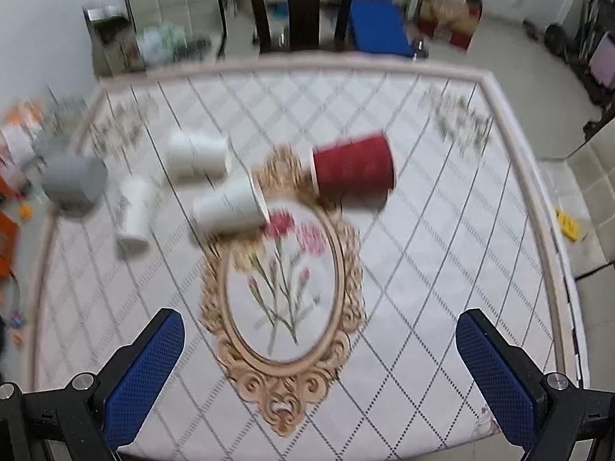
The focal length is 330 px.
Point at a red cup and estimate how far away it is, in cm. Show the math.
Pixel: (353, 172)
Edges: (314, 177), (393, 160)
Size in pixels = √((393 − 314)² + (177 − 160)²) = 81 px
Real size ≈ 10.6 cm
Depth = focal length × real size ÷ size in pixels = 330 × 10.6 ÷ 81 = 43.2 cm
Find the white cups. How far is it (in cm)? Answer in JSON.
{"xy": [135, 210], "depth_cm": 39.6}
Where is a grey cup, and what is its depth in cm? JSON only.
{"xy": [72, 179], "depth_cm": 39.6}
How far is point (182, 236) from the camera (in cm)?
44.0
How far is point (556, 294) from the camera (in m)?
0.411
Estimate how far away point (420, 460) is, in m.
0.831
